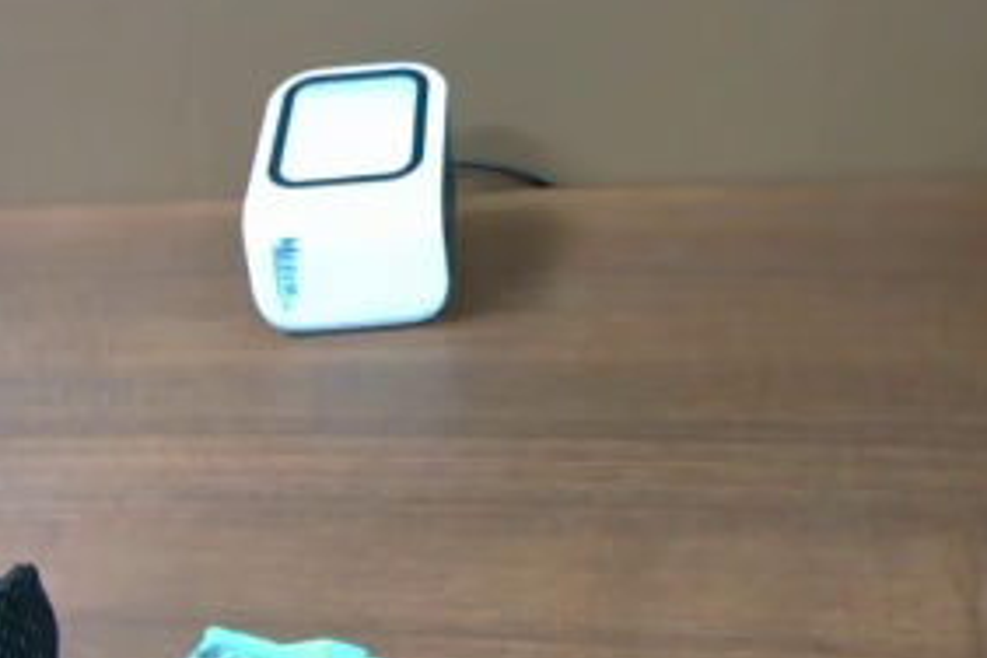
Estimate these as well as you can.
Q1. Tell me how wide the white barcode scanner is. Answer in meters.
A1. ~0.094 meters.

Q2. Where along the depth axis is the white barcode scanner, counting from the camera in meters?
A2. ~0.508 meters.

